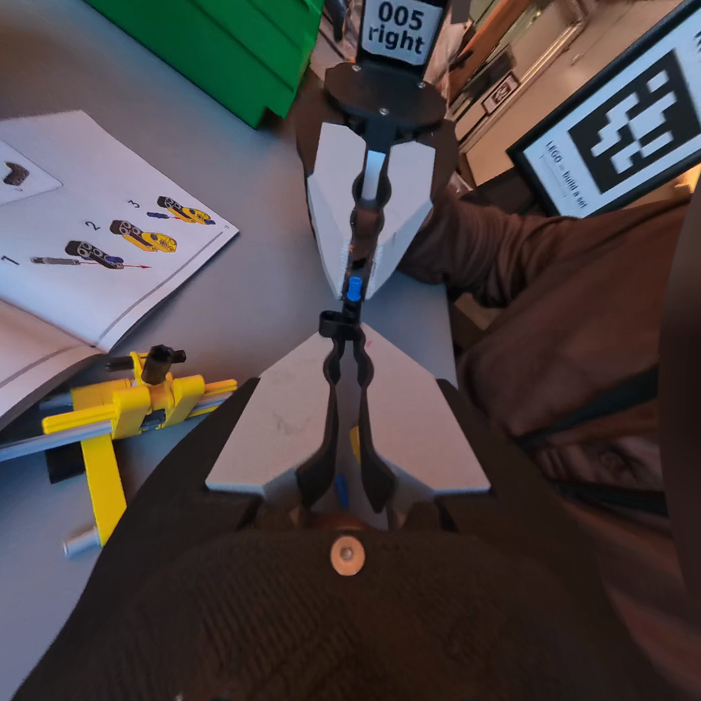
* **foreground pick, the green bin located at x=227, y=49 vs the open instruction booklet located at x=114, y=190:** the open instruction booklet
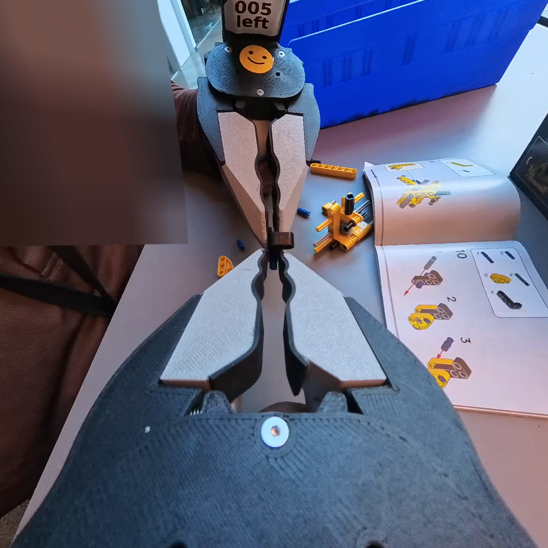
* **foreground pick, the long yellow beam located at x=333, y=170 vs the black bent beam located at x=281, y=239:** the black bent beam
